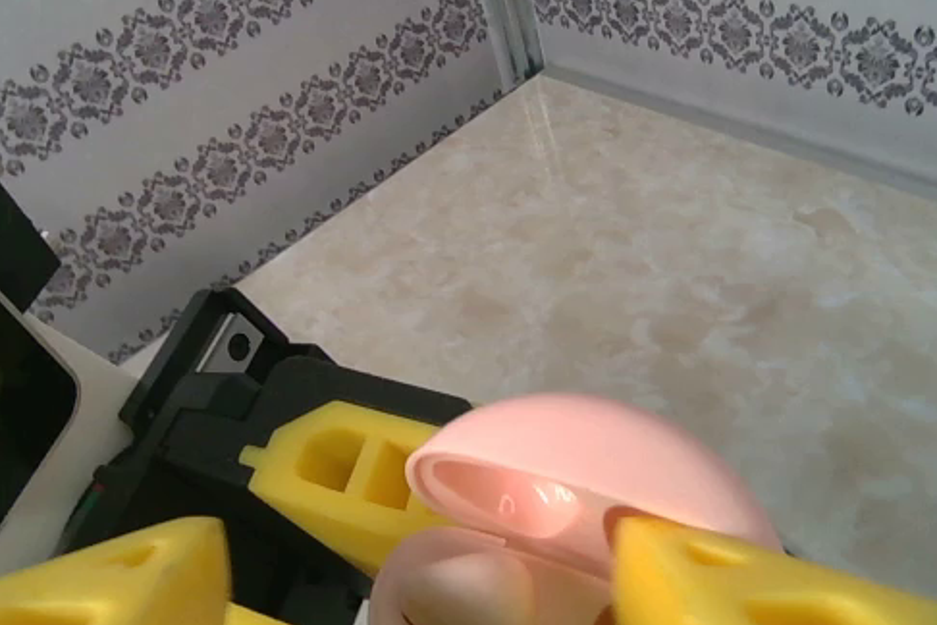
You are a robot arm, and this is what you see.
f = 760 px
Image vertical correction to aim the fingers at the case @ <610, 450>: up
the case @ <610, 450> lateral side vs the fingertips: right
